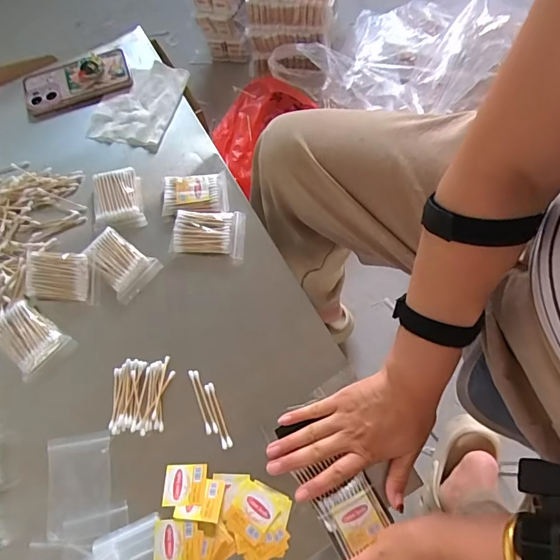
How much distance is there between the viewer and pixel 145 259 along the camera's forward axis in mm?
521

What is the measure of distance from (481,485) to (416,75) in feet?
2.77

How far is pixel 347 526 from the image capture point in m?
0.41

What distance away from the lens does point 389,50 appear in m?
0.99

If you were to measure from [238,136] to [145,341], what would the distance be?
670mm

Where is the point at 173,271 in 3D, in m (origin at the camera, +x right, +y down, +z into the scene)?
(-0.133, -0.010, 0.524)

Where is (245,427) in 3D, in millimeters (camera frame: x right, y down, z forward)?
(-38, 162, 461)

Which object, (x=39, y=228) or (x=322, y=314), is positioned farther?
(x=322, y=314)

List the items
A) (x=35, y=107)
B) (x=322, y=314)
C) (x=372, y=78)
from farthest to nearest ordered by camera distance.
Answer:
1. (x=372, y=78)
2. (x=322, y=314)
3. (x=35, y=107)

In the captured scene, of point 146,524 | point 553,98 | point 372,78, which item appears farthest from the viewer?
point 372,78

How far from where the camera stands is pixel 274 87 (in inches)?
41.12

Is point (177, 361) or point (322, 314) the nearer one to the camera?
point (177, 361)

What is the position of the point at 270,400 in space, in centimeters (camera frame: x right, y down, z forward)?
(-1.1, 13.7, 47.7)

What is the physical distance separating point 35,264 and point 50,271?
0.071 feet

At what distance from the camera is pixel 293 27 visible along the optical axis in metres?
1.04

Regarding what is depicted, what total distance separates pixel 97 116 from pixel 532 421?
0.66 metres

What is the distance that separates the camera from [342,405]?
44.0 centimetres

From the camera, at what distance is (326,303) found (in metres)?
0.81

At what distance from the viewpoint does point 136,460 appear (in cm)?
44.9

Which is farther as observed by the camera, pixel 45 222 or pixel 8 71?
pixel 8 71

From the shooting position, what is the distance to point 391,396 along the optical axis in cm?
41.0

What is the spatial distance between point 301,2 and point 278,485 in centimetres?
101.4

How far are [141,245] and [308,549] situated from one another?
0.40m
